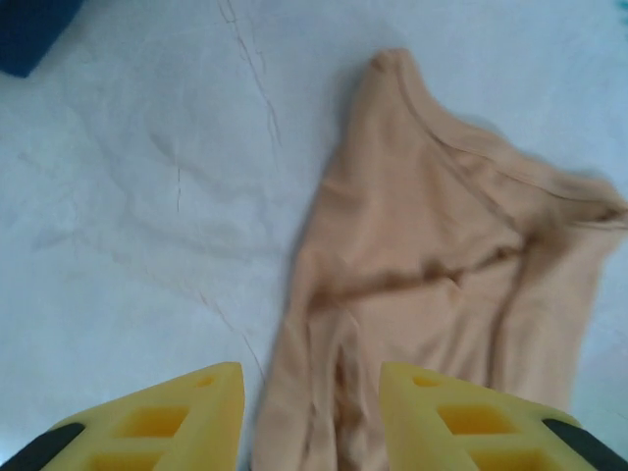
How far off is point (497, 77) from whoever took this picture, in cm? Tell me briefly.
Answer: Point (497, 77) appears at a camera distance of 18.9 cm.
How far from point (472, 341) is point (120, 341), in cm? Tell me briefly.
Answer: Measured in 3D, the distance from point (120, 341) to point (472, 341) is 17.6 cm.
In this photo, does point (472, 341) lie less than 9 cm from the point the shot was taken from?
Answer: No
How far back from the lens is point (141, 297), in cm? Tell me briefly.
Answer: In this image, the depth of point (141, 297) is roughly 13.7 cm.
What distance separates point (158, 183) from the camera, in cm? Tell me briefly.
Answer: Point (158, 183) sits 13.3 cm from the camera.
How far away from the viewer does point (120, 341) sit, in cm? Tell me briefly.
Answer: The camera is separated from point (120, 341) by 13.6 cm.
